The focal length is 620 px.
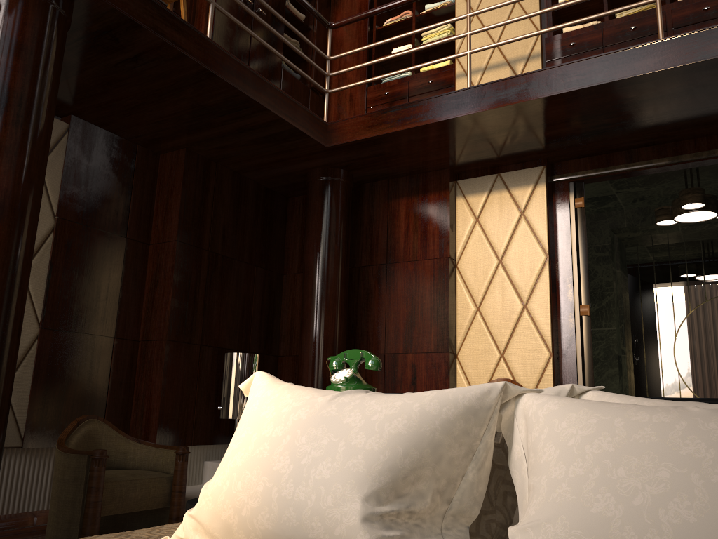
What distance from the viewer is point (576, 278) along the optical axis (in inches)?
149

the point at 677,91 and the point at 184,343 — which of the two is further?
the point at 184,343

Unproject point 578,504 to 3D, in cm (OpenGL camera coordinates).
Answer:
(23, -25, -66)

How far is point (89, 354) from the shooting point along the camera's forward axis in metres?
3.50

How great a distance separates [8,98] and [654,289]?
4806 millimetres

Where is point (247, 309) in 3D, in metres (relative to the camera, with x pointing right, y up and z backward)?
(-0.77, -0.28, -4.31)

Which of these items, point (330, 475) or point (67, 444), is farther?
point (67, 444)

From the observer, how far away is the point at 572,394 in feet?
4.14

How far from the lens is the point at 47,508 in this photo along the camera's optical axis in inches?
128

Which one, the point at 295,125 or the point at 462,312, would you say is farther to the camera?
the point at 462,312

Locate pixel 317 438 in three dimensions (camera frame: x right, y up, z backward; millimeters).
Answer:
(-60, -241, -889)

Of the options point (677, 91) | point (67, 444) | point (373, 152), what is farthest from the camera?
point (373, 152)

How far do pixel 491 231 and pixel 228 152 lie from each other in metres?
1.76

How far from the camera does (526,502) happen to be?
810 millimetres

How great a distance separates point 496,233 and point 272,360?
182cm

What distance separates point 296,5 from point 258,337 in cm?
279

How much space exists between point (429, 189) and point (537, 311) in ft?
3.57

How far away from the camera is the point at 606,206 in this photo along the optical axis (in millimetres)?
5070

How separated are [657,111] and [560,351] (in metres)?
1.44

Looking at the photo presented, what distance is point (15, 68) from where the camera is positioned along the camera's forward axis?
2309 millimetres

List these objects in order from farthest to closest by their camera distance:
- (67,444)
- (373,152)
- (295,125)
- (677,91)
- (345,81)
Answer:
1. (345,81)
2. (373,152)
3. (295,125)
4. (677,91)
5. (67,444)

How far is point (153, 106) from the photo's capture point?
3.41 metres

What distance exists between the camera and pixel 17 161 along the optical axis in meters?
2.27
